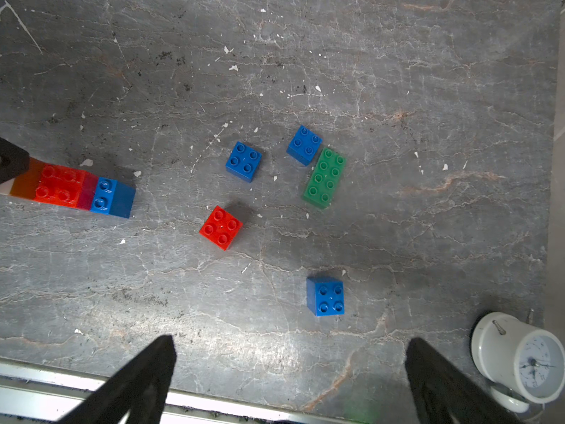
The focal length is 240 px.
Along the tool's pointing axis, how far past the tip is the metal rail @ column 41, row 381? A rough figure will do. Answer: about 75 millimetres
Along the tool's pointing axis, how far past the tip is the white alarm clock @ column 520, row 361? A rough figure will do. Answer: about 110 millimetres
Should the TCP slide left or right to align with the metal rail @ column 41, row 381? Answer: left
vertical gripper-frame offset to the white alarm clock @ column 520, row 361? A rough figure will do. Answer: down by 173 millimetres
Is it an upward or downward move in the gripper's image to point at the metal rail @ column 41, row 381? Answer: down
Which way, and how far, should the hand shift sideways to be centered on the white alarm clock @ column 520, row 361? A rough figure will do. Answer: right by 256 millimetres
